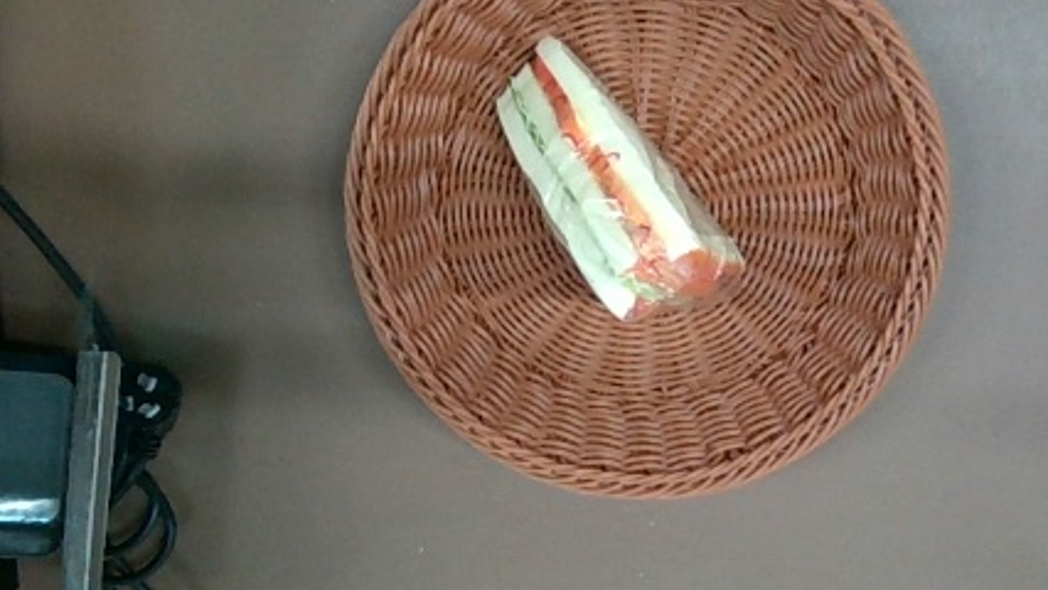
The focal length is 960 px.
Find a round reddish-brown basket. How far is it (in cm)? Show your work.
Location: (754, 60)
Edge pixels: (348, 197), (945, 197)
Apparent span = 945 - 348 = 597 px
True span ~ 29.0 cm
Distance from the camera = focal length * true span / apparent span = 960 * 29.0 / 597 = 46.6 cm
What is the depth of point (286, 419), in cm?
55.6
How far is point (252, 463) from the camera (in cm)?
56.4
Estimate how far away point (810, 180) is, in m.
0.499
